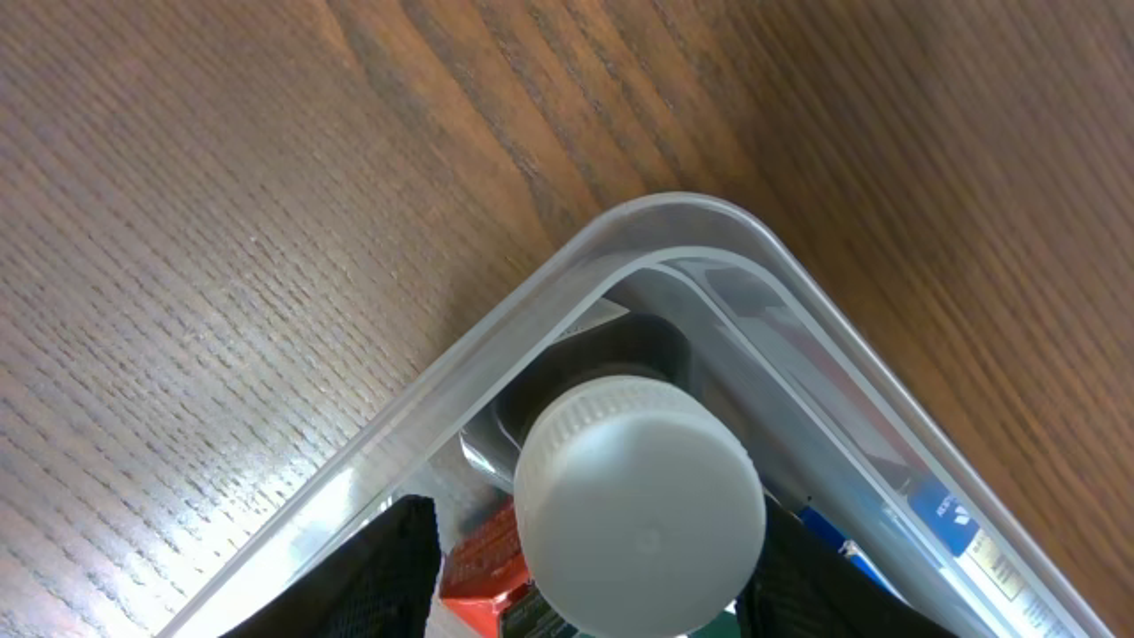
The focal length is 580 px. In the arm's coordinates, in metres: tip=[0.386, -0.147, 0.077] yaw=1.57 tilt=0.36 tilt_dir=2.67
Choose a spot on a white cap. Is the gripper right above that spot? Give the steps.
White cap: at (640, 495)
Where the gripper would land: (565, 524)
Error right in the picture ~ 0.005 m
Error up in the picture ~ 0.016 m
Picture right, in the arm's axes = (cos(yaw), sin(yaw)) = (cos(1.57), sin(1.57)) = (0.001, 1.000)
Picture up, in the arm's axes = (-sin(yaw), cos(yaw)) = (-1.000, 0.001)
Move = error right * picture right + error up * picture up = 0.005 * (0.001, 1.000) + 0.016 * (-1.000, 0.001) = (-0.016, 0.005) m
Target = tip + move = (0.386, -0.147) + (-0.016, 0.005) = (0.370, -0.142) m
Distance to move = sqrt((-0.016)**2 + 0.005**2) = 0.017 m
Lined up (within 0.02 m)? 0.017 < 0.02, so yes
